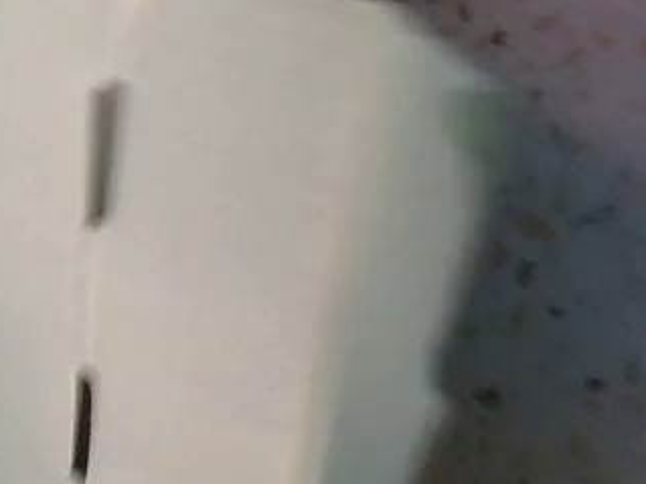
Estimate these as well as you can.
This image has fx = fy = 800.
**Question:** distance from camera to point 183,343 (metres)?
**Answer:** 0.124 metres

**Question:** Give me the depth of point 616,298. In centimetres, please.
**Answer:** 8.8 centimetres

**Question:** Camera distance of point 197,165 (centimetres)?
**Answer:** 12.1 centimetres

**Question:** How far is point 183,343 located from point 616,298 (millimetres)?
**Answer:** 66 millimetres

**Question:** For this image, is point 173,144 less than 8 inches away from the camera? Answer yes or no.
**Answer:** yes

